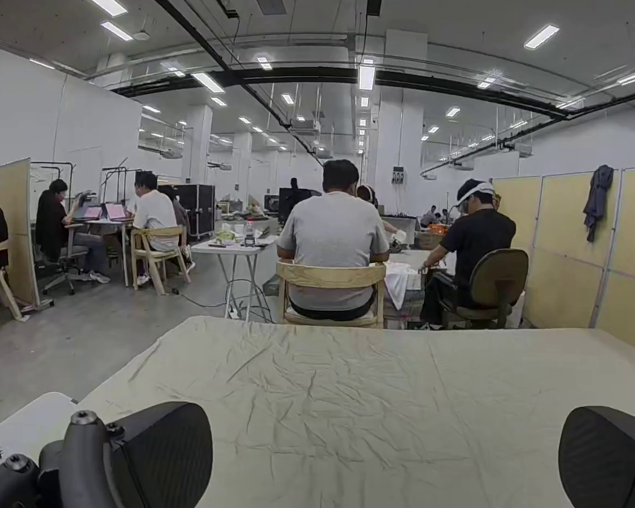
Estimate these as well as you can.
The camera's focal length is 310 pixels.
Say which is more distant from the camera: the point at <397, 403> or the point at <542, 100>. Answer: the point at <542, 100>
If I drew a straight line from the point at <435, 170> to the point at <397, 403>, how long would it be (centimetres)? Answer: 706 cm
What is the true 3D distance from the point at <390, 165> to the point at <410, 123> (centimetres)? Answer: 111 cm
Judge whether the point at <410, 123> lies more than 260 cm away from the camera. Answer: yes
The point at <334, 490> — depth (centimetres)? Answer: 48 cm
